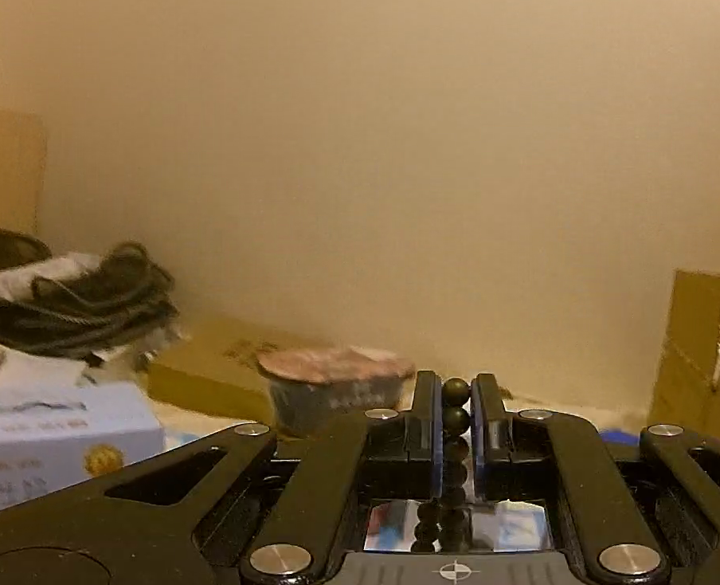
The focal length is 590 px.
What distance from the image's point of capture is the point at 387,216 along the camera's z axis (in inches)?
52.52

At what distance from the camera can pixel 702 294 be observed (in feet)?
2.832

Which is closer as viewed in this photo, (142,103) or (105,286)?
(105,286)

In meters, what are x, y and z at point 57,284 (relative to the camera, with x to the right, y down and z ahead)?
(-0.630, -0.006, 1.123)

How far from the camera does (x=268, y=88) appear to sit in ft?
4.387

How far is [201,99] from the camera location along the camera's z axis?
4.496 ft

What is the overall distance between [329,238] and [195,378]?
462 millimetres

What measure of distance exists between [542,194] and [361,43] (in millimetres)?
537

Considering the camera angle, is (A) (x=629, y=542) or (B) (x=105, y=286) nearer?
(A) (x=629, y=542)

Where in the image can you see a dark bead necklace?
(454,393)

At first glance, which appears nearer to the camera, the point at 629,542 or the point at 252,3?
the point at 629,542

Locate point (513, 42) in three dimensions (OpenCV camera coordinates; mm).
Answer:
(332, -557, 1215)

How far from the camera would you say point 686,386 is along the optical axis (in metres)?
0.870

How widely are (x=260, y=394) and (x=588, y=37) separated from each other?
103.2 centimetres

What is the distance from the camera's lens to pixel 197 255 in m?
1.433

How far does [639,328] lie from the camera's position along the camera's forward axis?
1.262 m

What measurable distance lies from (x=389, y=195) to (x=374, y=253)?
0.136 m

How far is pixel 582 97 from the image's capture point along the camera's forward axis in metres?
1.205
